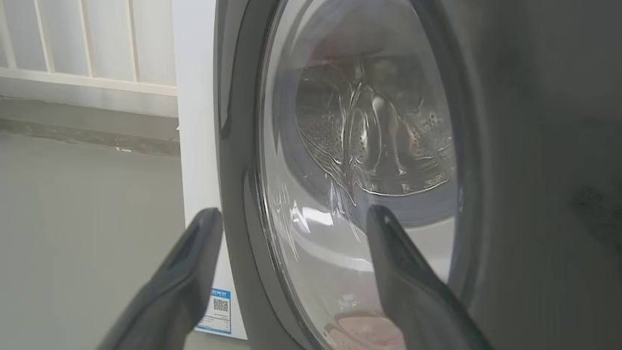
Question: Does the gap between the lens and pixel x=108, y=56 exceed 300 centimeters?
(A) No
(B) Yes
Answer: (A)

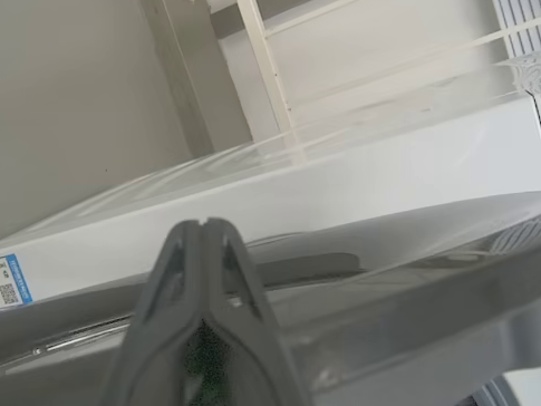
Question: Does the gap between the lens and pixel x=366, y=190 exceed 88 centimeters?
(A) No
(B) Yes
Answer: (A)

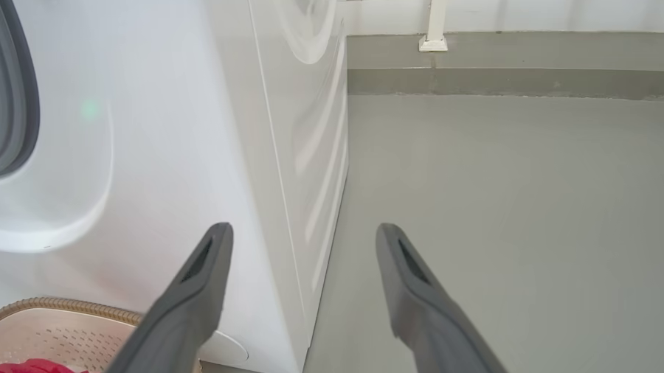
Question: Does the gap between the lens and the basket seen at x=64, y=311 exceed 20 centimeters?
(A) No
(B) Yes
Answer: (B)

